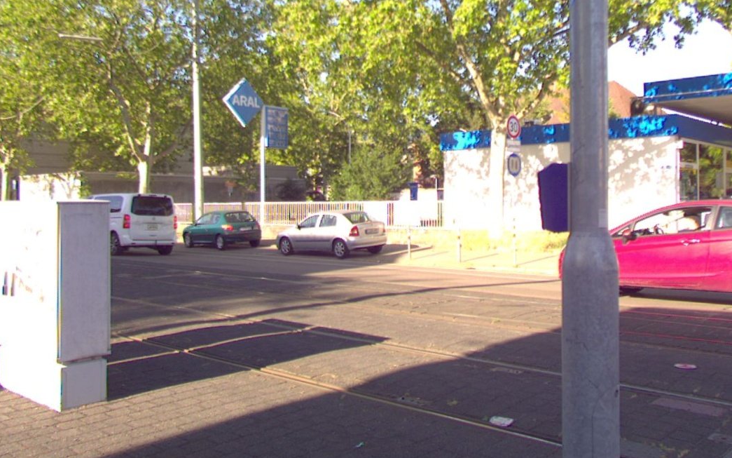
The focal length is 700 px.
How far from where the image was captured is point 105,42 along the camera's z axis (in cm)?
3082

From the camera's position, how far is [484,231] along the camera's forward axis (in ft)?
73.0

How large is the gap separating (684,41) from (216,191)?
129 ft

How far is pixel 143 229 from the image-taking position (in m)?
20.8

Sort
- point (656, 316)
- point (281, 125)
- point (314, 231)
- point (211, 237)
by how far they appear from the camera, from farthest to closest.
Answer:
point (281, 125), point (211, 237), point (314, 231), point (656, 316)

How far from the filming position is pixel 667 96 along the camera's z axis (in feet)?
72.3

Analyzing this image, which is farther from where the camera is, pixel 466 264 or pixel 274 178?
pixel 274 178

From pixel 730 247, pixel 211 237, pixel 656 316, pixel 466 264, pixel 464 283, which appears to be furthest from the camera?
pixel 211 237

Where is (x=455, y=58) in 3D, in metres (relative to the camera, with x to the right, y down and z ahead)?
(3.22, -5.91, 24.57)

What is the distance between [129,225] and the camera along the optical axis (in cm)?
2094

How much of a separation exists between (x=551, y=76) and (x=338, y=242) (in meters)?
7.88

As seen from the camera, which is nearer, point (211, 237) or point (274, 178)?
point (211, 237)

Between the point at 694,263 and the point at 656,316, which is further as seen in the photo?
the point at 694,263

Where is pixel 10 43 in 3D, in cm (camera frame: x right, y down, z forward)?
(-1410, -718, 2828)

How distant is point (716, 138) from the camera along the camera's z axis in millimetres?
24690

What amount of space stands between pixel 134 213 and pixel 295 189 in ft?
115

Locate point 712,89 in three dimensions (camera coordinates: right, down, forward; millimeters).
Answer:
(10814, -4215, 21052)

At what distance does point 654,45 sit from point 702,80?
9.24ft

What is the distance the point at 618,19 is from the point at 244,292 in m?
10.1

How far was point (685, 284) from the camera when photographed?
9.45m

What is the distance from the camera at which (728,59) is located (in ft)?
192

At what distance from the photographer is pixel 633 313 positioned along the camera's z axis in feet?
28.1

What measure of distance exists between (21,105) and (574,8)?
1702 inches
